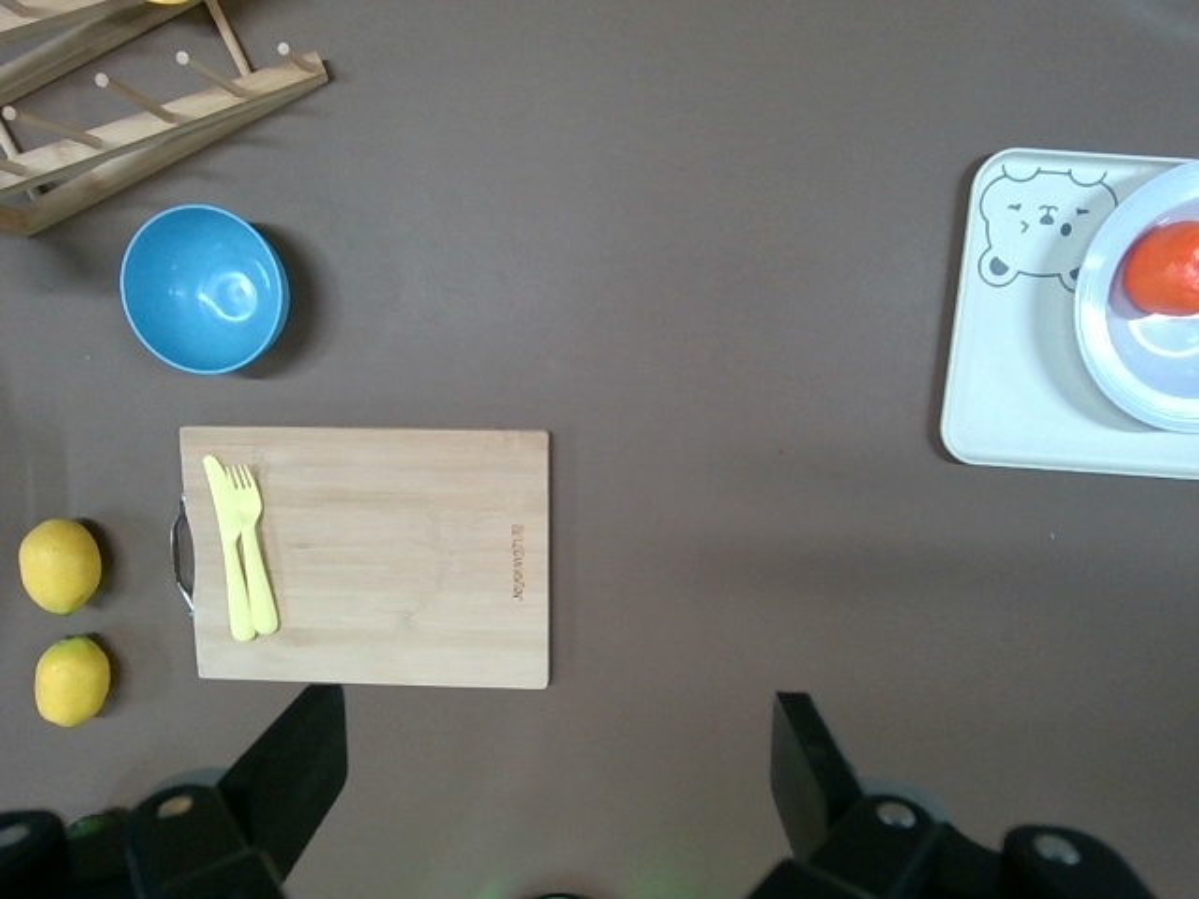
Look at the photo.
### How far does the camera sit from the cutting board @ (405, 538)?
65.1 centimeters.

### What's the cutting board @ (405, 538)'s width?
32.4 centimeters.

